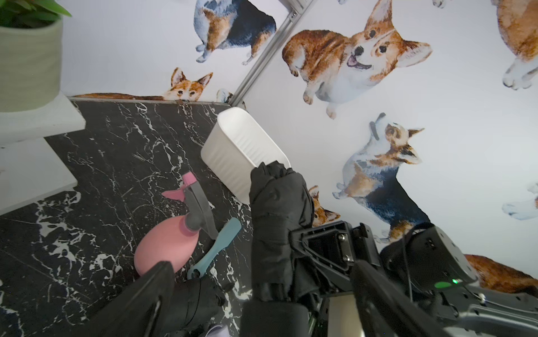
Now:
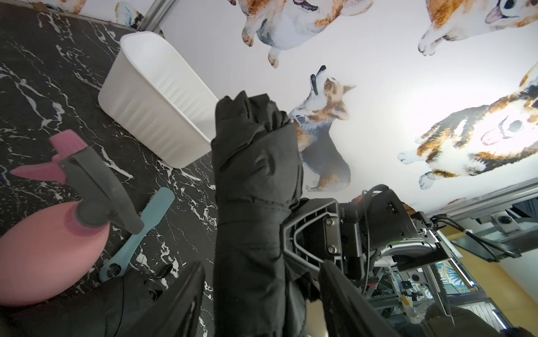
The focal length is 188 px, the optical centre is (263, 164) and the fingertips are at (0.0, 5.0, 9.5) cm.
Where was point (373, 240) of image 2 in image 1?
[419, 278]
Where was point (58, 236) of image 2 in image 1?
[175, 234]
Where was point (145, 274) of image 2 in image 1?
[214, 282]
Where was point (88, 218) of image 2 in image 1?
[191, 225]
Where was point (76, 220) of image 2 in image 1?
[185, 225]
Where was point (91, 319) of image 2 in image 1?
[179, 300]
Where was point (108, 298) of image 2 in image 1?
[190, 290]
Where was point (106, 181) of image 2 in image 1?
[203, 202]
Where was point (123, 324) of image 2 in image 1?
[197, 313]
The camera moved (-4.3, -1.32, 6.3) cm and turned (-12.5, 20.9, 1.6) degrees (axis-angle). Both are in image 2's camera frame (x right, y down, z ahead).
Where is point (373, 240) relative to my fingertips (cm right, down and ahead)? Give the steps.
Same point in image 1: (419, 278)
Lens distortion: small
Corrected for the turn = (419, 278) rotated by (12.5, -20.9, -1.6) degrees = (321, 211)
Disparity in x = 321 - 373 = -52 px
Pixels from centre = 321 - 263 = 58 px
Depth = (focal length * move right - pixels from centre * move ahead) / disparity = (188 * (-4.3) - 58 * 6.3) / (-52) = (-808.4 - 365.4) / (-52) = -1173.8 / (-52) = 22.6 cm
Right of the camera ≈ 13.4 cm
Down from the camera ≈ 8.5 cm
Offset = (right, down, depth) - fingertips = (13.4, 8.5, 22.6) - (0.0, 5.0, 9.5) = (13.4, 3.5, 13.1) cm
Between the fingers? no
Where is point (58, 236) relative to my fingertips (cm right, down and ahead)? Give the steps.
Same point in image 1: (175, 234)
Lens distortion: small, but non-square pixels can throw off triangulation
Depth ≈ 15.7 cm
Right of the camera ≈ -17.1 cm
Down from the camera ≈ 5.6 cm
Offset = (right, down, depth) - fingertips = (-17.1, 5.6, 15.7) - (0.0, 5.0, 9.5) = (-17.1, 0.6, 6.2) cm
Between the fingers? no
